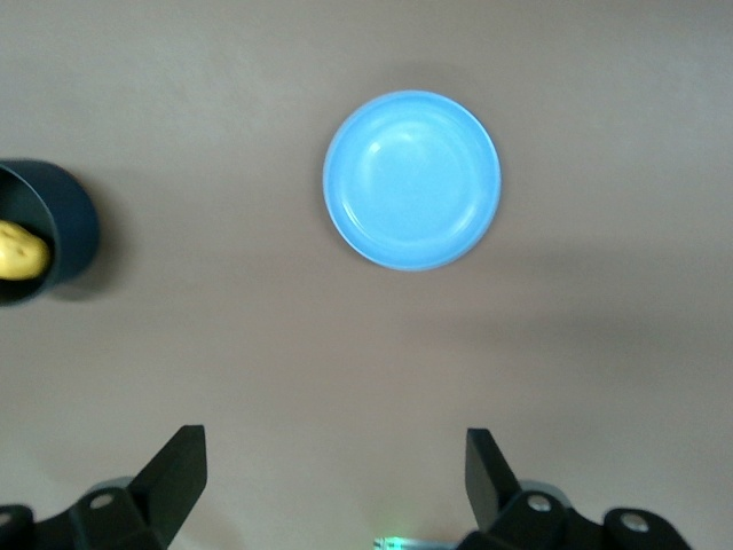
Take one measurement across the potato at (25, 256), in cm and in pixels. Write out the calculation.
Actual size: about 6.0 cm
Edges: (25, 229), (25, 280)
Size in pixels = 280 - 229 = 51 px
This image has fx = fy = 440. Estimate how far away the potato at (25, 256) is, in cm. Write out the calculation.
Distance = focal length * actual size / size in pixels = 440 * 6.0 / 51 = 51.8 cm
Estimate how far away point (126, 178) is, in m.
0.54
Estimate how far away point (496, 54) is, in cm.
48.2
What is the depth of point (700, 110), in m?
0.48
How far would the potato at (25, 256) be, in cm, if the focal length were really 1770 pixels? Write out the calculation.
Distance = focal length * actual size / size in pixels = 1770 * 6.0 / 51 = 208.2 cm
